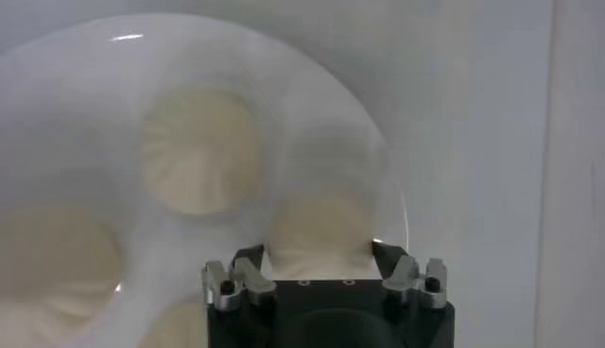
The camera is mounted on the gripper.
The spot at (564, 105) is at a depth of 33.1 centimeters.
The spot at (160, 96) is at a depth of 20.1 centimeters.
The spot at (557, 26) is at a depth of 32.6 centimeters.
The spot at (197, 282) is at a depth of 21.8 centimeters.
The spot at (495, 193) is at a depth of 30.7 centimeters.
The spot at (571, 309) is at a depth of 34.2 centimeters.
